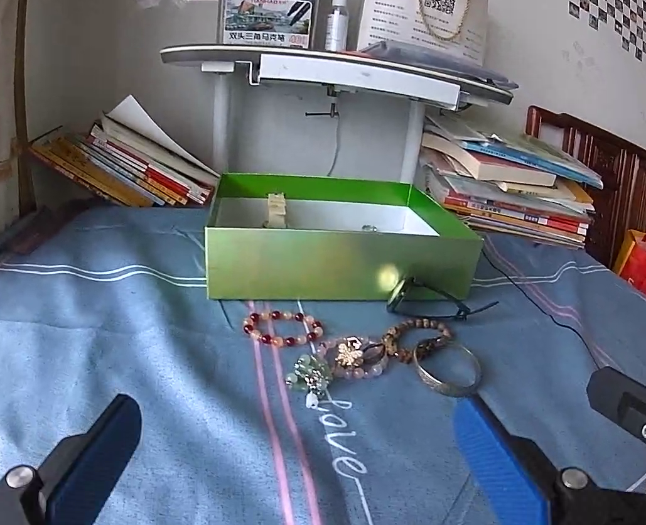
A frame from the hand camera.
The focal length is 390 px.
How far does the surface at (44, 115) lie from the point of view of this shot, in centimetres? No need to be exact. Digits only.
49
Camera distance of the surface at (429, 83), in centimetres? No need to be exact. Digits only.
42
What's the camera depth reading for the surface at (203, 216), in centimetres? No need to be exact. Digits only.
53
